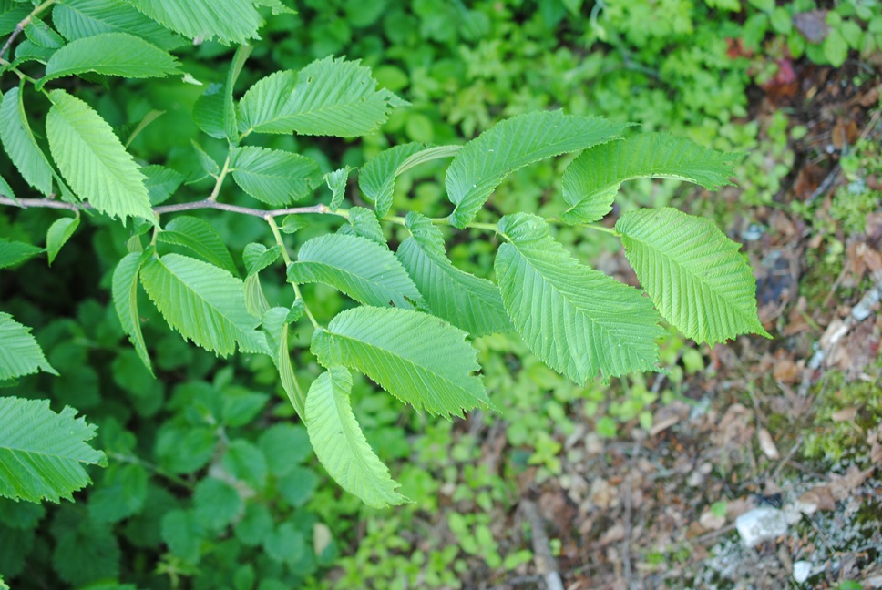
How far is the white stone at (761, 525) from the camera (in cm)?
85.1
